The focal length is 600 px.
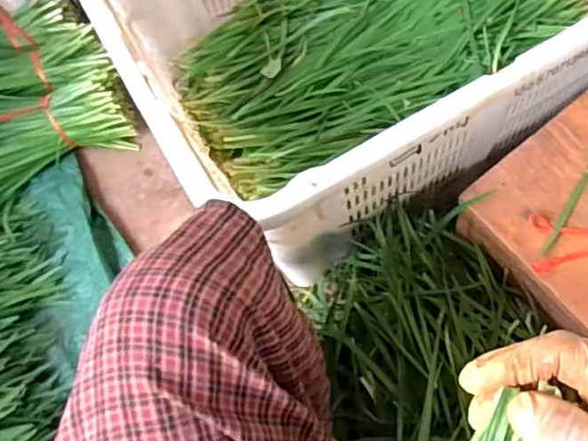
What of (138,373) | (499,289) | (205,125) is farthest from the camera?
(205,125)

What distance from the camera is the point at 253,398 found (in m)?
0.406

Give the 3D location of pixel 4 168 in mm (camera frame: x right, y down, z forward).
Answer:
(-419, -82, 994)

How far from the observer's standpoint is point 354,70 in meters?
0.837

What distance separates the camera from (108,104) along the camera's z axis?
97.6 cm

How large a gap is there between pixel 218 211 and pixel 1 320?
541mm

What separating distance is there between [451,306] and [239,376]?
1.040ft

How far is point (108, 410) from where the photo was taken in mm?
390

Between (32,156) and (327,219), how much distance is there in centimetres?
53.6

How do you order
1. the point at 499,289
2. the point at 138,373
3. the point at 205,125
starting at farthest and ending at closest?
the point at 205,125 > the point at 499,289 > the point at 138,373

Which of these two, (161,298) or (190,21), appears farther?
(190,21)

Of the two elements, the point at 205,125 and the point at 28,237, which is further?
the point at 28,237

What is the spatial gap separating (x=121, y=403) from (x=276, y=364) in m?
0.105

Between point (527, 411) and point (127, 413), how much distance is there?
23.4cm

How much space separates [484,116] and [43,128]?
0.676 meters

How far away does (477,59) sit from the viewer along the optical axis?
81.2cm

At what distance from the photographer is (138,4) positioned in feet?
2.750

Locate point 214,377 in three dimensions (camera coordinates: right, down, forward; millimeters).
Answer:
(-45, 95, 393)

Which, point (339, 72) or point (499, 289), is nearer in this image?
point (499, 289)

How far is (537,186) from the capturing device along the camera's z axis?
61.1 centimetres

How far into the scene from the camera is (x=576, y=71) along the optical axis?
0.700m

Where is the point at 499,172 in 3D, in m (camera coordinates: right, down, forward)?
(0.225, -0.053, 0.622)

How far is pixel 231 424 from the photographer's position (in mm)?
393
